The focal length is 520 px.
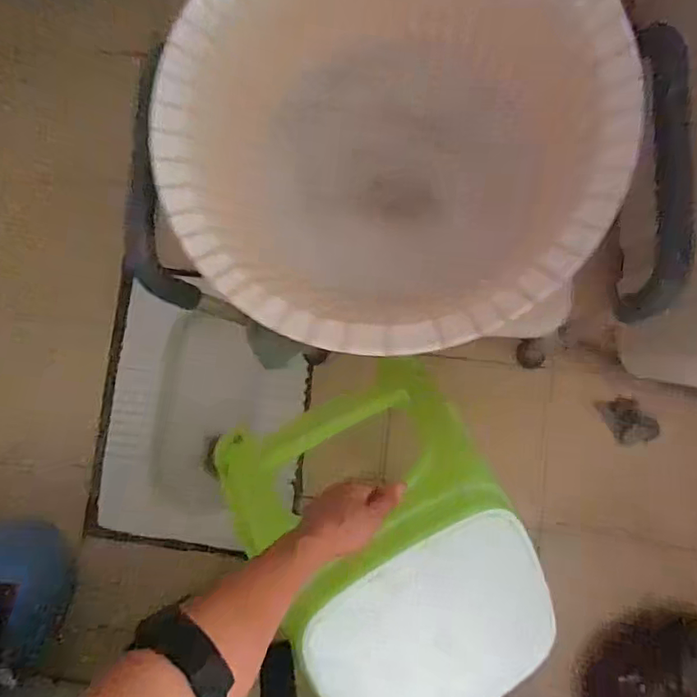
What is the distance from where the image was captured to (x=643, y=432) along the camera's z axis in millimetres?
915

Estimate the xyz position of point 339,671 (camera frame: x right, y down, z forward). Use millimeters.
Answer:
(-7, 292, 499)

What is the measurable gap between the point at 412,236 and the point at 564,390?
1.797 feet

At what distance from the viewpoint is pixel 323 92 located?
544mm

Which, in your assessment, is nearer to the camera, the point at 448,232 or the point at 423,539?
the point at 423,539

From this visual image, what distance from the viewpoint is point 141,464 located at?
1.071 m

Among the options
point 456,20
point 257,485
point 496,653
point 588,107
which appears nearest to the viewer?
point 588,107

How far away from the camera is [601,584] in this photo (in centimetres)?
98.8

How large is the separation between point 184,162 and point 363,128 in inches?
7.63

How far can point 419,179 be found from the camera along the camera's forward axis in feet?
1.846

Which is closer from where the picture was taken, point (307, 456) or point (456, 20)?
point (456, 20)

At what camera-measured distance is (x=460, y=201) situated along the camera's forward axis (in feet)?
1.802

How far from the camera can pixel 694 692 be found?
89.3 cm

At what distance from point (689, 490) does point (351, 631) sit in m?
0.735

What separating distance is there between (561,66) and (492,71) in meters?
0.070

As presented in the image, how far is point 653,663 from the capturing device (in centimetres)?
92.9

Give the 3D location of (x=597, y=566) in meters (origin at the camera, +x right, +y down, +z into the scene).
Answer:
(0.477, 0.414, 0.995)

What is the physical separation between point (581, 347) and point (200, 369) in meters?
0.768

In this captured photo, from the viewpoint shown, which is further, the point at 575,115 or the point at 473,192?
the point at 473,192

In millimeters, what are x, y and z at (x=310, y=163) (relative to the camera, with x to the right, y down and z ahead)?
(-42, -206, 567)

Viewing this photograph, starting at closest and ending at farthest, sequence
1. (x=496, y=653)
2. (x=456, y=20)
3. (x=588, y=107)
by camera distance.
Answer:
(x=588, y=107), (x=456, y=20), (x=496, y=653)

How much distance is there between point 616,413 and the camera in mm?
930

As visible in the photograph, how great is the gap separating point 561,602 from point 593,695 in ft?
0.494
